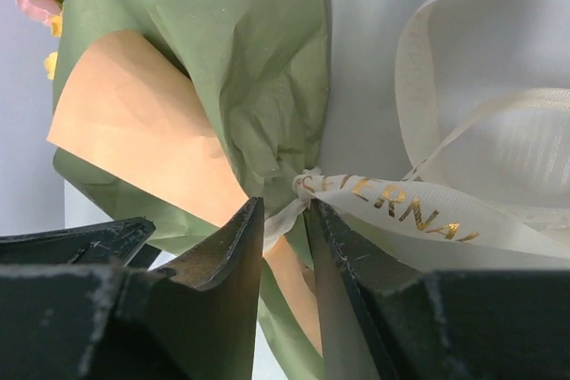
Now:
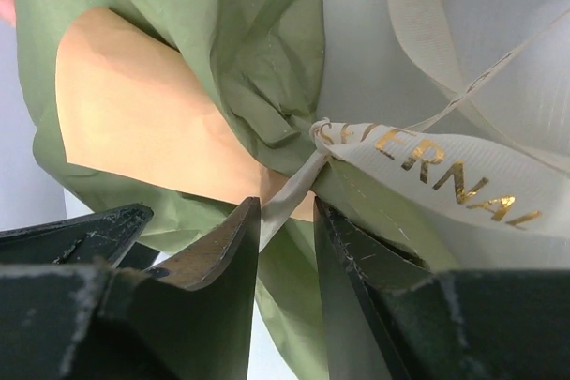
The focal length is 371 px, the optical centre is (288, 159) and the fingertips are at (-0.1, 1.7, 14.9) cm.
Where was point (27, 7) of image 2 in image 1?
[71, 26]
